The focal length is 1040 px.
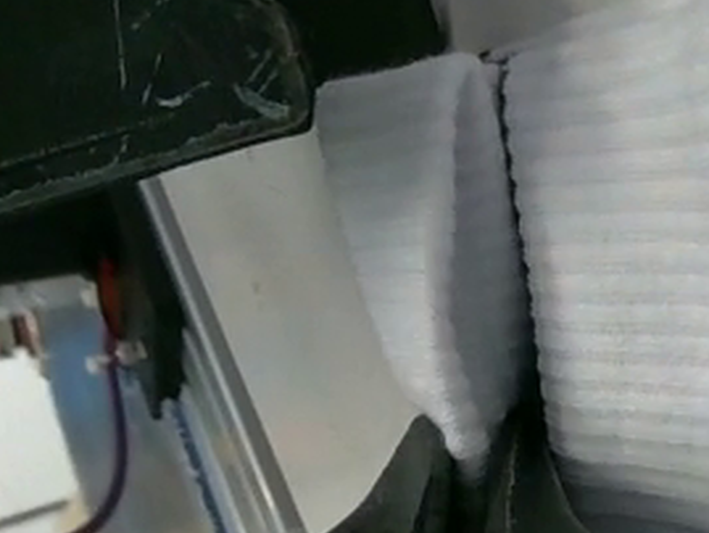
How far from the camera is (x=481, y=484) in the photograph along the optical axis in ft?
0.380

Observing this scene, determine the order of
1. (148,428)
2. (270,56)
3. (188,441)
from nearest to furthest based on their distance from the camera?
(270,56) < (188,441) < (148,428)

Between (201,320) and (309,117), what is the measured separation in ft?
0.835

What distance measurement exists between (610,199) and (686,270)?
0.015 metres

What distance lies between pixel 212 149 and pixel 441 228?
0.099 feet

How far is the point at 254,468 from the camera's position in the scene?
330mm

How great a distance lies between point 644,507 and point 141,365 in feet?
1.053

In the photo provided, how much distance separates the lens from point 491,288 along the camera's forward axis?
134 millimetres

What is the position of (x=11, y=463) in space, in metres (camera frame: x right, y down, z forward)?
(-0.776, 0.454, 2.505)

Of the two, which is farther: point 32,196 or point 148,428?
point 148,428

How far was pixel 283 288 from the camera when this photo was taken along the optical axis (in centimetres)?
27.1

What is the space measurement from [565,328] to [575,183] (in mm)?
20

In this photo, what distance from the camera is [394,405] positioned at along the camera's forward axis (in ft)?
0.694

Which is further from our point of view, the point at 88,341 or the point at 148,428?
the point at 88,341

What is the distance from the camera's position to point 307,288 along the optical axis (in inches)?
9.99

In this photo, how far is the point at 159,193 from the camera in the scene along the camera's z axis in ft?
1.290

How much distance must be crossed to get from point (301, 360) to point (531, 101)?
148 mm

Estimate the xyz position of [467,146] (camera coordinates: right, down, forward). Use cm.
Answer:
(1.4, -1.5, 13.0)

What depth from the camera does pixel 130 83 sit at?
114mm

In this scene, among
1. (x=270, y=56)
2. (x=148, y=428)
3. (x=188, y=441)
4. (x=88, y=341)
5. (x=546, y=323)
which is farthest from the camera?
(x=88, y=341)

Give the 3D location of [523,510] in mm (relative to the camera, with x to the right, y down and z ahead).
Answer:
(17, 24, 102)

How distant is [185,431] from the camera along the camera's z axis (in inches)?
16.29
